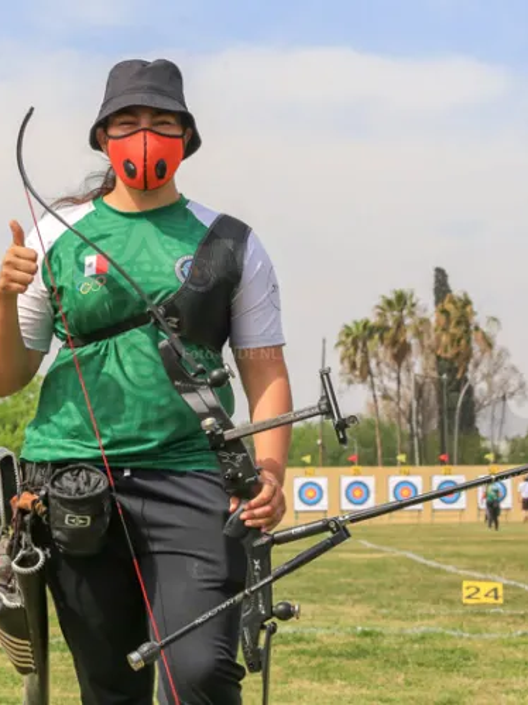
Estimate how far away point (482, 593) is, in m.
14.078
